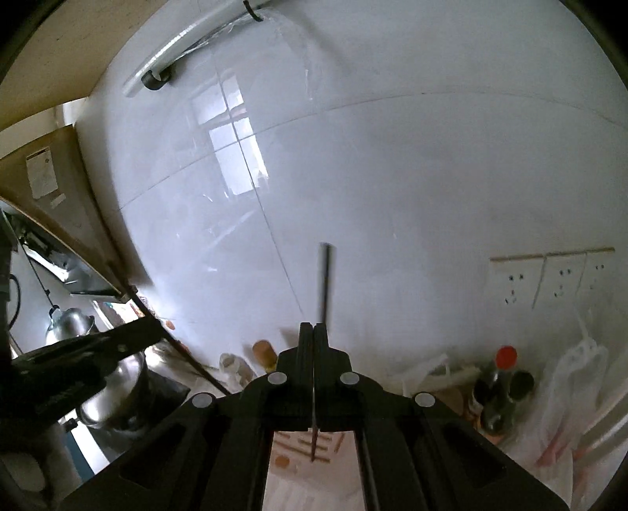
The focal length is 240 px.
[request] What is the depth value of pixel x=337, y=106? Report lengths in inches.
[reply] 7.2
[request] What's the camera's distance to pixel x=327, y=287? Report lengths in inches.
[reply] 11.4
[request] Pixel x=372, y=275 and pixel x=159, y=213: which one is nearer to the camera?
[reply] pixel x=372, y=275
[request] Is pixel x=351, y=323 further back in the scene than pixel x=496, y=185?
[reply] Yes
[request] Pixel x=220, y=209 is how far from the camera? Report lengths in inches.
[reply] 11.0
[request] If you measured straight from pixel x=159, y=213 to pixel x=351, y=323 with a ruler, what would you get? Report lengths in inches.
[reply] 13.0
